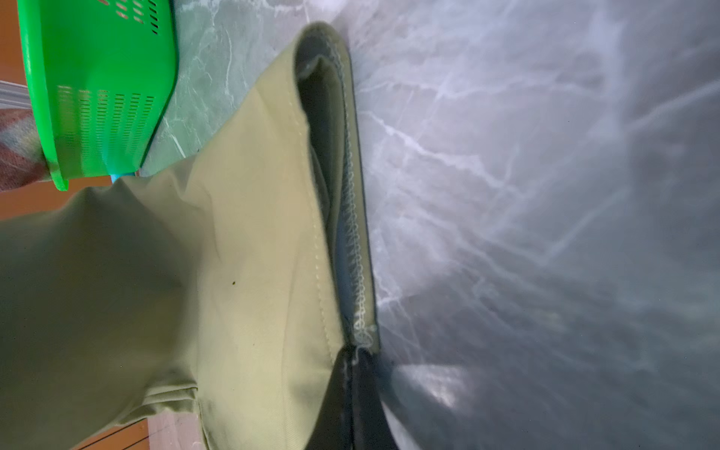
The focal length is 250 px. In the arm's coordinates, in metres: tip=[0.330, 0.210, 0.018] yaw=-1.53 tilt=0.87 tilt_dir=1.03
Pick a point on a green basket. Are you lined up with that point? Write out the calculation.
Green basket: pixel (98, 47)
Spot straight below the gripper: (359, 355)
Offset right in the picture ≈ -0.232 m
Offset up in the picture ≈ 0.179 m
Picture right, in the arm's axes = (cos(yaw), sin(yaw)) = (cos(-1.53), sin(-1.53)) = (0.041, -0.999)
Picture up, in the arm's axes = (-sin(yaw), cos(yaw)) = (0.999, 0.041)
Move = offset right × picture right + offset up × picture up = -0.232 × (0.041, -0.999) + 0.179 × (0.999, 0.041) = (0.169, 0.239) m
Goal = tip + move = (0.330, 0.210) + (0.169, 0.239) = (0.499, 0.449) m
Length of the move = √(0.169² + 0.239²) = 0.293 m
Lined up (within 0.02 m)? 0.293 ≥ 0.02, so no
